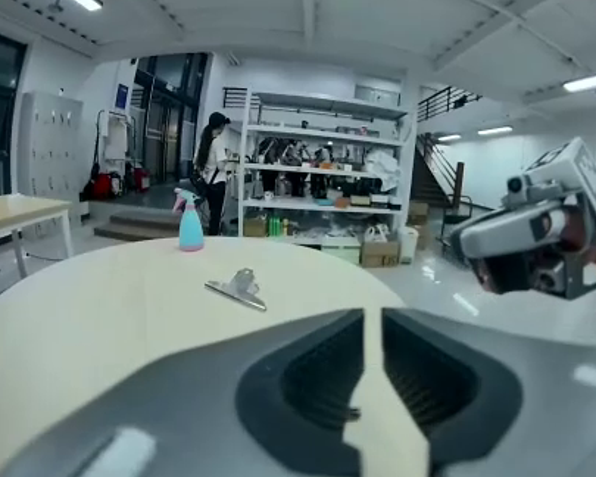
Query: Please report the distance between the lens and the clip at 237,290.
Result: about 0.51 m
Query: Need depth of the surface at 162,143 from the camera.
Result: about 5.02 m
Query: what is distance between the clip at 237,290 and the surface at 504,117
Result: about 5.77 m
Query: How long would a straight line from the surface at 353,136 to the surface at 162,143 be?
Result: about 4.98 m
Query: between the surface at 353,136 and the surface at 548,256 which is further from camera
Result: the surface at 353,136
